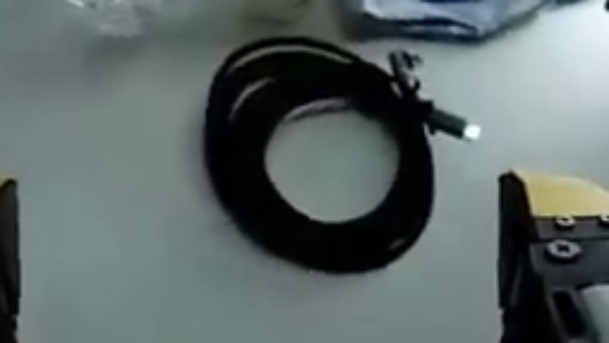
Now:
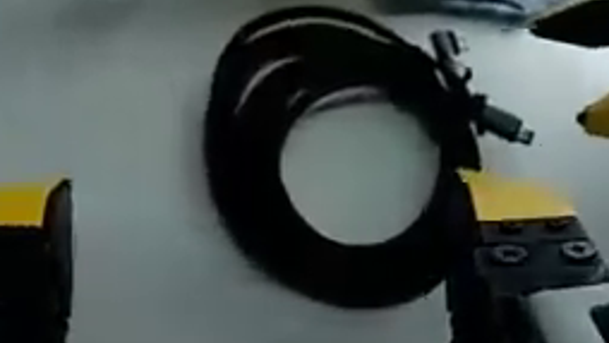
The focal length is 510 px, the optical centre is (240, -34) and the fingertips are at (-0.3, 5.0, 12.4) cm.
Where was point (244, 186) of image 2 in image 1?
[238, 181]
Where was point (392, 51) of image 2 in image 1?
[354, 70]
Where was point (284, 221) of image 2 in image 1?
[273, 206]
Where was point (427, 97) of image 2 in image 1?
[386, 104]
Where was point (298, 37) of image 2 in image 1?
[275, 62]
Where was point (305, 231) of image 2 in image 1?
[291, 212]
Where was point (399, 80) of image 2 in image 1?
[361, 92]
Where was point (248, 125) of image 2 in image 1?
[238, 134]
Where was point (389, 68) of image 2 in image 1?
[352, 83]
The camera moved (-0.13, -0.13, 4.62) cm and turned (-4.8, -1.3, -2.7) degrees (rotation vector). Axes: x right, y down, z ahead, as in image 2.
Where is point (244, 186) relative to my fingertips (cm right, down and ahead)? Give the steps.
Match in image 1: (238, 181)
Lens distortion: noticeable, but triangulation still works here
With the camera's turn undone = (238, 181) rotated by (4.8, 1.3, 2.7) degrees = (241, 132)
Parallax in y = 132 - 186 = -54 px
Pixels from centre = 132 - (-34) = 166 px
Depth = (focal length · move down - pixels from centre · move ahead) / parallax = (510 · (-0.13) - 166 · 4.62) / (-54) = (-66.3 - 766.92) / (-54) = -833.22 / (-54) = 15.4 cm
Right of the camera ≈ 0.1 cm
Down from the camera ≈ 7.1 cm
Offset = (right, down, depth) - fingertips = (0.1, 7.1, 15.4) - (-0.3, 5.0, 12.4) = (0.4, 2.1, 3.0) cm
Between the fingers? no
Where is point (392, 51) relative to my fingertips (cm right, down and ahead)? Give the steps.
Match in image 1: (354, 70)
Lens distortion: small
With the camera's turn undone = (354, 70) rotated by (4.8, 1.3, 2.7) degrees = (361, 32)
Parallax in x = 361 - 392 = -31 px
Pixels from centre = 361 - 240 = 121 px
Depth = (focal length · move right - pixels from centre · move ahead) / parallax = (510 · (-0.13) - 121 · 4.62) / (-31) = (-66.3 - 559.02) / (-31) = -625.32 / (-31) = 20.2 cm
Right of the camera ≈ 6.2 cm
Down from the camera ≈ 3.5 cm
Offset = (right, down, depth) - fingertips = (6.2, 3.5, 20.2) - (-0.3, 5.0, 12.4) = (6.5, -1.5, 7.8) cm
Between the fingers? no
